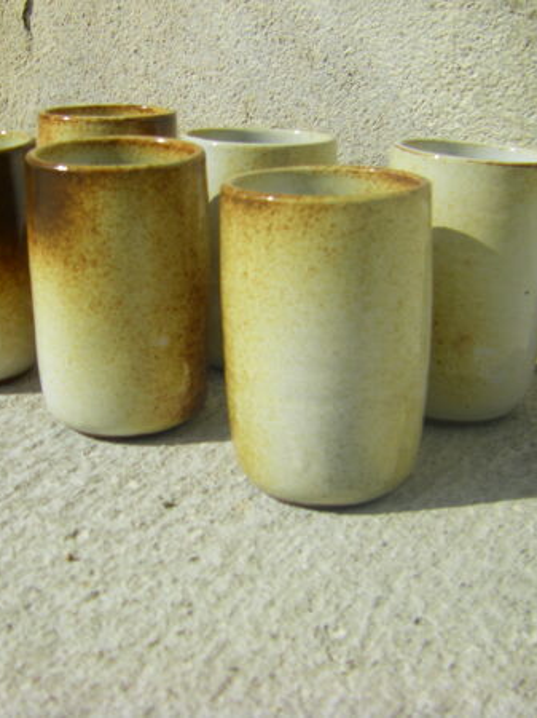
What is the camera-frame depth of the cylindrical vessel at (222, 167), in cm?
53.4
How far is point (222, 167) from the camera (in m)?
0.495
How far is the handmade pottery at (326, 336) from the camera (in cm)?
40.1
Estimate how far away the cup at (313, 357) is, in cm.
40.1
